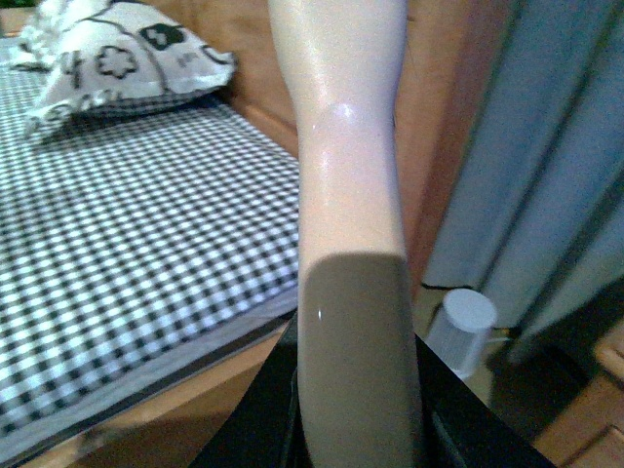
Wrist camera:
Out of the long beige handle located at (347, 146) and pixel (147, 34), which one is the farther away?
pixel (147, 34)
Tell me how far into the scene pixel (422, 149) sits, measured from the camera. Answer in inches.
16.9
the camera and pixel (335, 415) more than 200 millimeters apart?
No.
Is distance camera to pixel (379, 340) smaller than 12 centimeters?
Yes.
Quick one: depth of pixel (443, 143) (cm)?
42.8
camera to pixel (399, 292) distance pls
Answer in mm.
75
